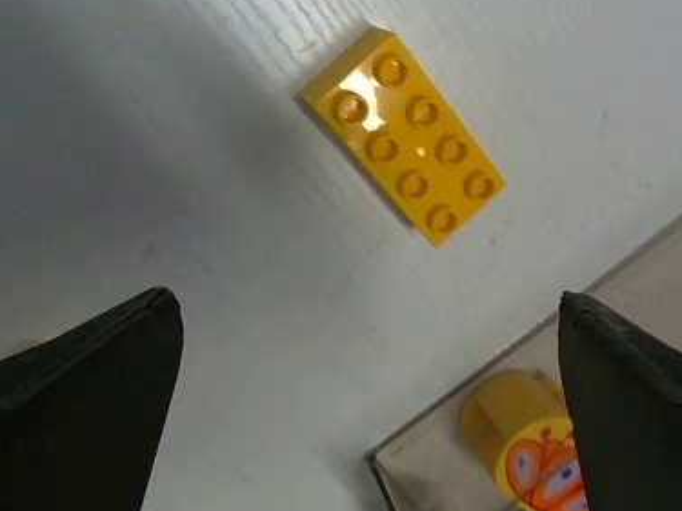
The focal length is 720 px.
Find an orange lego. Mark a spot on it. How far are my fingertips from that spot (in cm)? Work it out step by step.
Where the fingertips would meet: at (366, 307), depth ≈ 14.9 cm
Orange lego: at (375, 97), depth ≈ 20.7 cm
Ahead = object depth - fingertip depth = 20.7 - 14.9 = 5.8 cm
Right of the fingertips ≈ 0.1 cm
Down from the fingertips ≈ -5.4 cm
Straight-line distance = sqrt(ahead^2 + right^2 + down^2) = sqrt(5.8^2 + 0.1^2 + (-5.4)^2) = 7.9 cm
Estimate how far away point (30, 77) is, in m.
0.19
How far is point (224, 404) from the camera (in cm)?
24.8
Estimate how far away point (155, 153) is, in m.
0.21
